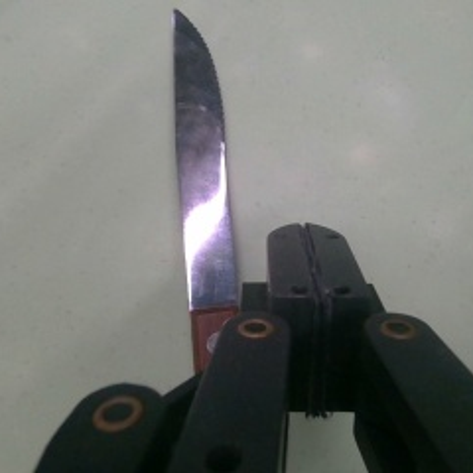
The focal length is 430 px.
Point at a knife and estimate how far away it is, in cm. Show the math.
Location: (198, 103)
Edge pixels: (180, 190), (226, 186)
Size in the image = sqrt((226 - 180)**2 + (190 - 186)**2) = 46 px
True size ~ 1.4 cm
Distance = focal length * true size / size in the image = 430 * 1.4 / 46 = 13.1 cm
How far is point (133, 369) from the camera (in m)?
0.111
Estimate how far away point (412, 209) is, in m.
0.134
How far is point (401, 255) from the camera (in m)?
0.128
